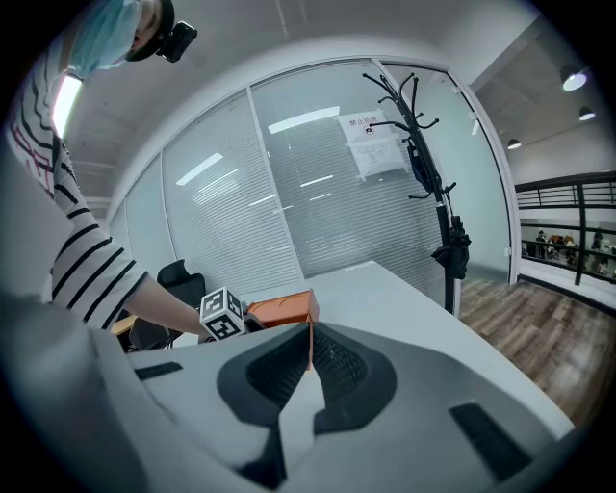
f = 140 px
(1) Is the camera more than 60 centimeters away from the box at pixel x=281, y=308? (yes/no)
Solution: No.
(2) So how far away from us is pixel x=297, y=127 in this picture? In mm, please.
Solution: Approx. 827 millimeters.
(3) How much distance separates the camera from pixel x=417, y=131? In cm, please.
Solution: Approx. 48.7 centimeters.
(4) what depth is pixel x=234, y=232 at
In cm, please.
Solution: Approx. 96.3 centimeters.
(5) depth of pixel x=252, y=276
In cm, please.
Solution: Approx. 99.3 centimeters.
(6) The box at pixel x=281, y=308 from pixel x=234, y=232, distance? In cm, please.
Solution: Approx. 76.0 centimeters.
